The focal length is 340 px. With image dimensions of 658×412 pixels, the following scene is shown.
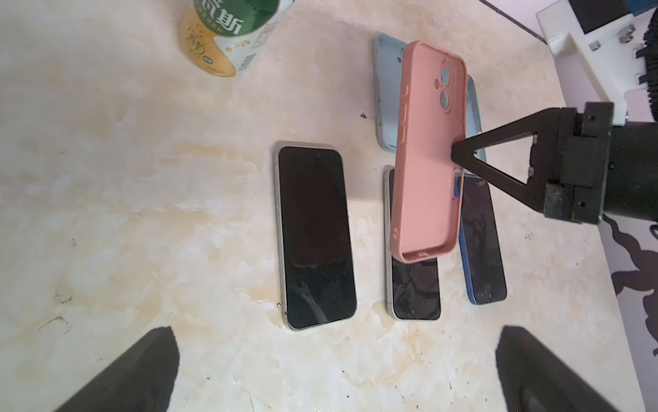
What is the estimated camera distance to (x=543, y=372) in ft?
0.27

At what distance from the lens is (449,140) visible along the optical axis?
274 mm

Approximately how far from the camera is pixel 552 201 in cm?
20.5

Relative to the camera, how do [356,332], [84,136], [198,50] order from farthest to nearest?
1. [356,332]
2. [198,50]
3. [84,136]

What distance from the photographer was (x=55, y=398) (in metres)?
0.21

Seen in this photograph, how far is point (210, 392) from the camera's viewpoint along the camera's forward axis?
25.5 centimetres

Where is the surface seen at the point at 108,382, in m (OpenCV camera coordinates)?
(-0.046, 0.034, 0.077)

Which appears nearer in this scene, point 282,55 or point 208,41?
point 208,41

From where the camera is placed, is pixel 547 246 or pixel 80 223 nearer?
pixel 80 223

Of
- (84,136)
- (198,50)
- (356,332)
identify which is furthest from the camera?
(356,332)

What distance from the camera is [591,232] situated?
64.7 centimetres

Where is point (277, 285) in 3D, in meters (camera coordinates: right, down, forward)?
(-0.042, 0.060, 0.294)

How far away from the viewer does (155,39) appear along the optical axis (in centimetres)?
26.6

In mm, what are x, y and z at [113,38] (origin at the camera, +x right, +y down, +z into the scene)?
(-166, -122, 249)

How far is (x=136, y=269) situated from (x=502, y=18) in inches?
28.71

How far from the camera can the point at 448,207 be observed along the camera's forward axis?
0.28 m

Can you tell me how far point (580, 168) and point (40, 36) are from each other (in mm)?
358

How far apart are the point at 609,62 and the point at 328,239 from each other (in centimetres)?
24.2

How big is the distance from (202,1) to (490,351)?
449 millimetres

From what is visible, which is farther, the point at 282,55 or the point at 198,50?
the point at 282,55

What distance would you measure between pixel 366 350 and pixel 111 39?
32.6 centimetres

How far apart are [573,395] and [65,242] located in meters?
0.26

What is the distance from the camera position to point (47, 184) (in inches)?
8.61
